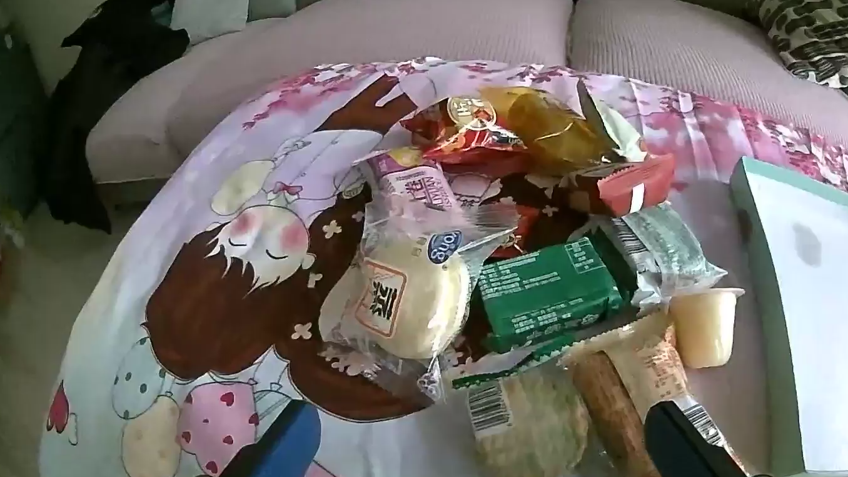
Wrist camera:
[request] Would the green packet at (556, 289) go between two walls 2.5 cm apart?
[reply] Nope.
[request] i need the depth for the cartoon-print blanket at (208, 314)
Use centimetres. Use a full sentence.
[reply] In this image, the depth of the cartoon-print blanket is roughly 20.9 cm.
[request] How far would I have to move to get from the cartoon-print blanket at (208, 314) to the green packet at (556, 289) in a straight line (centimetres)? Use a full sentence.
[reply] A string stretched from the cartoon-print blanket at (208, 314) to the green packet at (556, 289) would measure 22.0 cm.
